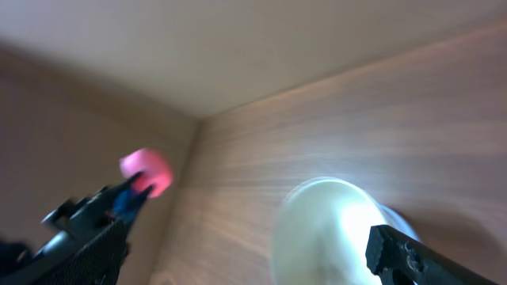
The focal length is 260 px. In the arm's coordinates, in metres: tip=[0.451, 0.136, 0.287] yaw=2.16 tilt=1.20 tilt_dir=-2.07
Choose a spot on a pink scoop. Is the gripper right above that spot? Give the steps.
Pink scoop: pixel (143, 161)
Going straight down, the gripper lands at: (478, 276)
Error right in the picture: about -0.265 m
Error up in the picture: about 0.142 m
Picture right, in the arm's axes = (cos(yaw), sin(yaw)) = (cos(2.16), sin(2.16)) = (-0.556, 0.831)
Picture up, in the arm's axes = (-sin(yaw), cos(yaw)) = (-0.831, -0.556)
Move = error right * picture right + error up * picture up = -0.265 * (-0.556, 0.831) + 0.142 * (-0.831, -0.556) = (0.029, -0.299) m
Target = tip + move = (0.451, 0.136) + (0.029, -0.299) = (0.480, -0.163) m
Length of the move = sqrt(0.029^2 + (-0.299)^2) = 0.300 m
Lined up (within 0.02 m)? 0.300 >= 0.02, so no
